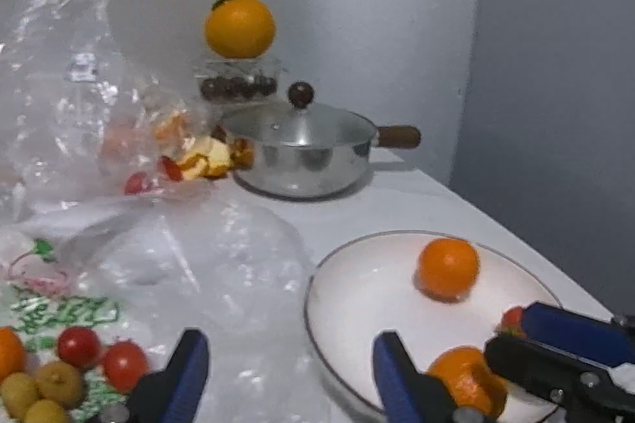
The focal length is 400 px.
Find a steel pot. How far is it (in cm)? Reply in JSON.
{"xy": [298, 146], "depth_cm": 35.6}
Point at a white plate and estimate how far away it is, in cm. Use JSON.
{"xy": [363, 292], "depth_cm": 26.1}
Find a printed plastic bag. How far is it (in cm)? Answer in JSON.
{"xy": [140, 269], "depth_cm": 23.7}
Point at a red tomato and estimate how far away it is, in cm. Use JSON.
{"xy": [126, 362], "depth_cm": 18.5}
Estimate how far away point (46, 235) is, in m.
0.236
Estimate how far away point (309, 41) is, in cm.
61.7
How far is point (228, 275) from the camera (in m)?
0.219
